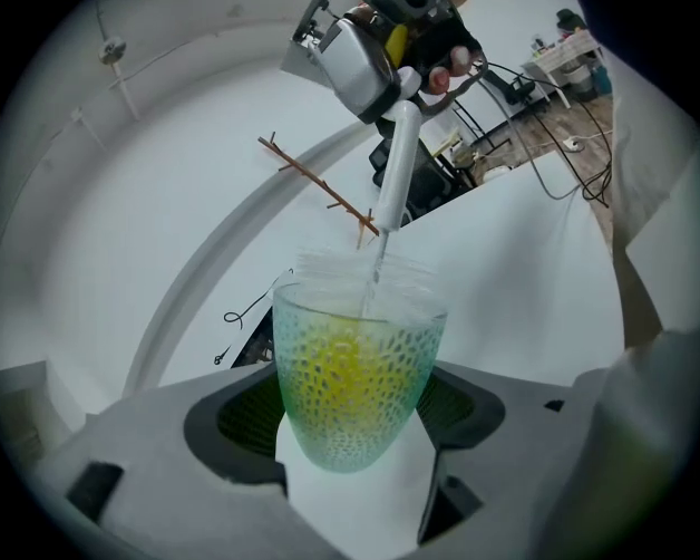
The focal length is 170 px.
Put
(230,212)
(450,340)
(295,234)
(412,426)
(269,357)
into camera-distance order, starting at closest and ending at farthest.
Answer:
(412,426), (450,340), (269,357), (230,212), (295,234)

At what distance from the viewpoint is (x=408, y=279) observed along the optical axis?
1.012ft

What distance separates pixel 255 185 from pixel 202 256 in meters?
0.501

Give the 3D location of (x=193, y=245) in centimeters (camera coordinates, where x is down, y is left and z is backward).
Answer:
(-17.5, 80.4, -67.0)

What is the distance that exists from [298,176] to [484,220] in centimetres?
121.1

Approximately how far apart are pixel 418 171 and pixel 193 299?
5.777 feet

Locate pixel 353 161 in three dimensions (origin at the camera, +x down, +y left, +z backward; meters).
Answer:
(-1.038, -0.035, -1.289)

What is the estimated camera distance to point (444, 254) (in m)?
0.329

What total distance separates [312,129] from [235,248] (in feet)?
3.462

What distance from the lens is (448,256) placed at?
0.314 m

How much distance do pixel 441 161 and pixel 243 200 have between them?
180.0 cm

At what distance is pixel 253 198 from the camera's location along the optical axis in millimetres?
864

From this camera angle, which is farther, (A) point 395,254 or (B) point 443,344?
(A) point 395,254

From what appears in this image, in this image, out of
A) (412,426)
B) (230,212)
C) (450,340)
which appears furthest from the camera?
(230,212)

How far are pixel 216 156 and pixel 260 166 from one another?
0.310 metres

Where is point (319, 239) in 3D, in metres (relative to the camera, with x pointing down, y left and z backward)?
(-0.270, 0.203, -1.083)

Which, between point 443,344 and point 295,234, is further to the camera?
point 295,234

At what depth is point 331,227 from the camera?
113.1 centimetres

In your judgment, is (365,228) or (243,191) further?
(365,228)

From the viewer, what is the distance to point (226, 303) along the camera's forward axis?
818 millimetres

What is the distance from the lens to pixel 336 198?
3.126 feet

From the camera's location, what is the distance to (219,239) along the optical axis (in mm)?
808

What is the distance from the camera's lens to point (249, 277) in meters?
0.886
